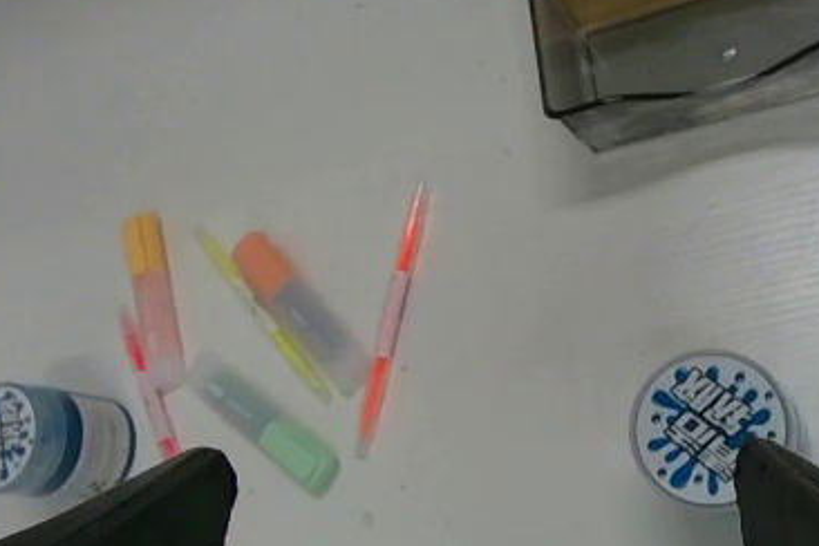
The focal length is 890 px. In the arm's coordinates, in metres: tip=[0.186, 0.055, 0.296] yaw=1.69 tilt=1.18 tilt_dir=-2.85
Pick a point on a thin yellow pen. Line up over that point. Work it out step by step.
Thin yellow pen: pixel (296, 359)
Going straight down, the gripper lands at: (746, 542)
Error right in the image ≈ -0.242 m
Error up in the image ≈ 0.110 m
Image right, in the arm's axes = (cos(yaw), sin(yaw)) = (cos(1.69), sin(1.69)) = (-0.119, 0.993)
Image up, in the arm's axes = (-sin(yaw), cos(yaw)) = (-0.993, -0.119)
Move = error right × image right + error up × image up = -0.242 × (-0.119, 0.993) + 0.110 × (-0.993, -0.119) = (-0.080, -0.253) m
Target = tip + move = (0.186, 0.055) + (-0.080, -0.253) = (0.106, -0.198) m
Length of the move = √((-0.080)² + (-0.253)²) = 0.265 m
Lined up before the move (within 0.02 m)? 0.265 ≥ 0.02, so no
